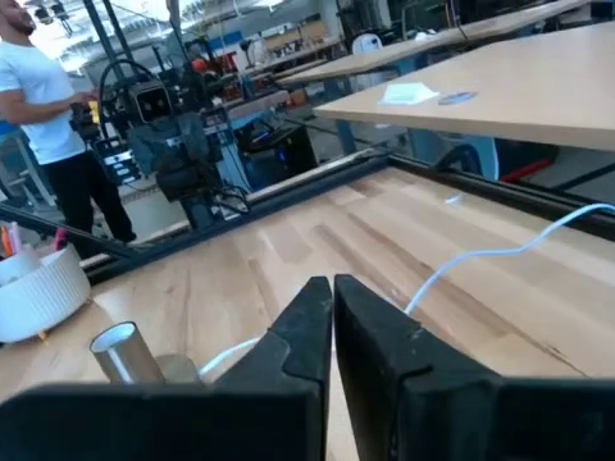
Depth ordering question: the spot at pixel (132,90) in front of the spot at pixel (351,201) relative to the camera? Return a boolean.

True

From where this photo was taken, how far away is the spot at pixel (361,238)?

Around 0.557 m.

Could you check which is nearer to the camera, the spot at pixel (178,103) or the spot at pixel (294,325)?

The spot at pixel (294,325).

What depth does the camera see the spot at pixel (352,249) at?

Around 0.538 m.

How far away from the viewer does the spot at pixel (194,160) sit?

Around 0.592 m.

Let me check the distance from the spot at pixel (194,160) to the spot at pixel (178,103).

Around 0.084 m.

Using depth, how far is the spot at pixel (361,238) from the spot at pixel (294,325)?

Around 0.488 m.

